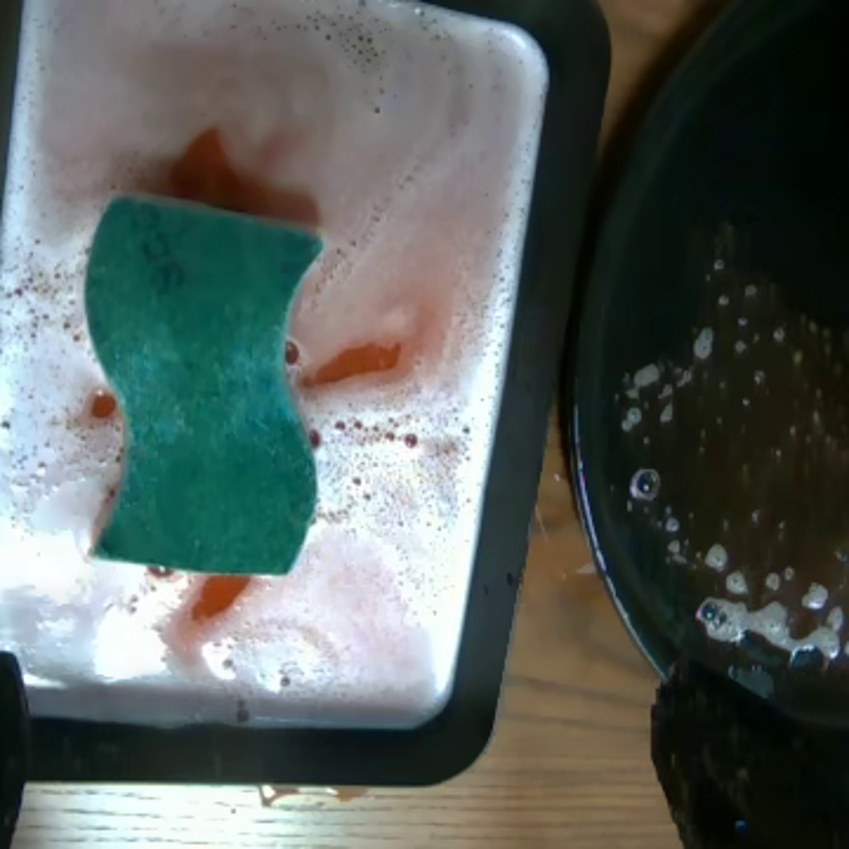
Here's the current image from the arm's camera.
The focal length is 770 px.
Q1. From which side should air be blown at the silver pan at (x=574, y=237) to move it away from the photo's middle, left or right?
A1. left

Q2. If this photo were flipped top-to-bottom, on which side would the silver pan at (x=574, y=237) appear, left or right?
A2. right

